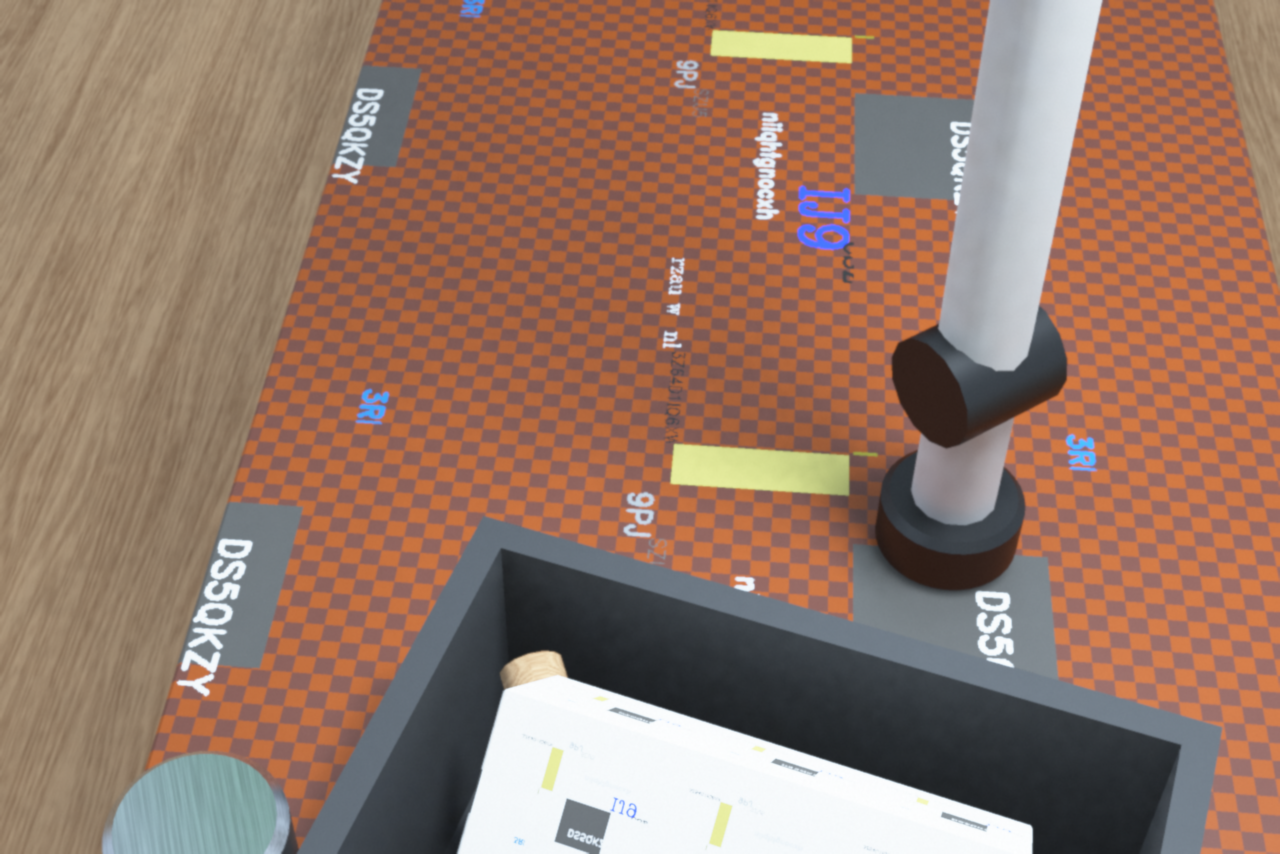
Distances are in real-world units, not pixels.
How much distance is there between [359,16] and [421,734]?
6.554 ft

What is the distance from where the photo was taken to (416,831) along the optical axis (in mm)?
747

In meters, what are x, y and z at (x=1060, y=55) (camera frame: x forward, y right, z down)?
(0.690, 0.155, -0.137)

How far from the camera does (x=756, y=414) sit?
3.203 ft

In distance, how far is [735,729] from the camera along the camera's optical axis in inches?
31.09

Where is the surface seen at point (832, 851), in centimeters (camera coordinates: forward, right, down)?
(62.3, 6.4, 14.1)

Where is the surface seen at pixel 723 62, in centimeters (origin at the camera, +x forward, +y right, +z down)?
(118.9, 5.3, -23.1)

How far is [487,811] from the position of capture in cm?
64.8

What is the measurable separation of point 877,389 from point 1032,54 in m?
0.32

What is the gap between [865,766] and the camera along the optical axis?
775 mm

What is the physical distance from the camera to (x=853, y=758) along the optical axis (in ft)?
2.54

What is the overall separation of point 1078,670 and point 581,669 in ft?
0.78

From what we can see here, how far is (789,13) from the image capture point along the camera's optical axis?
122.7cm

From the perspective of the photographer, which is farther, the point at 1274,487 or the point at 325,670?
the point at 1274,487

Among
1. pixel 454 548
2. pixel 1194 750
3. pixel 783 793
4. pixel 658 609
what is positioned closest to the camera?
pixel 783 793

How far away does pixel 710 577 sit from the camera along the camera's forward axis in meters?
0.90

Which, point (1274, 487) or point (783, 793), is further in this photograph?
point (1274, 487)

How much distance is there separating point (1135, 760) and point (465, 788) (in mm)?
278

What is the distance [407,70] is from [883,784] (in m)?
0.66

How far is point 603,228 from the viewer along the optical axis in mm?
1077

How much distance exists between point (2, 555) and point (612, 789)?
56.14 inches

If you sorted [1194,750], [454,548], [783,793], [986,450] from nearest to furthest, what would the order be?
[783,793], [1194,750], [986,450], [454,548]

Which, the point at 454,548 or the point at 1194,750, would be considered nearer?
the point at 1194,750
